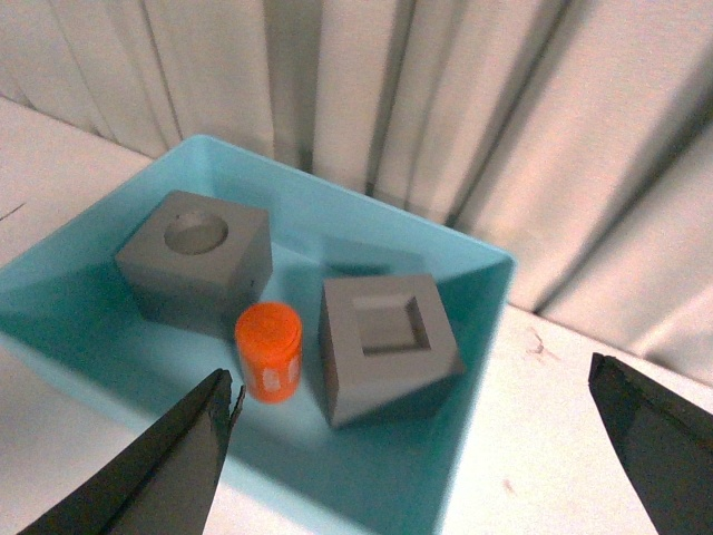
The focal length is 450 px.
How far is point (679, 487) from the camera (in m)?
0.075
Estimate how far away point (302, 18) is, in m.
0.350
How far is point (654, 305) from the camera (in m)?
0.380
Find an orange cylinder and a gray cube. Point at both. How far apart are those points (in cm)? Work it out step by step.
Orange cylinder: at (269, 329), depth ≈ 31.5 cm
Gray cube: at (196, 262), depth ≈ 34.4 cm
Offset in the image plane ≈ 7.9 cm
Depth offset = 34.4 - 31.5 = 2.9 cm
Straight-line distance = √(offset in the image plane² + depth offset²) = √(7.9² + 2.9²) = 8.4 cm
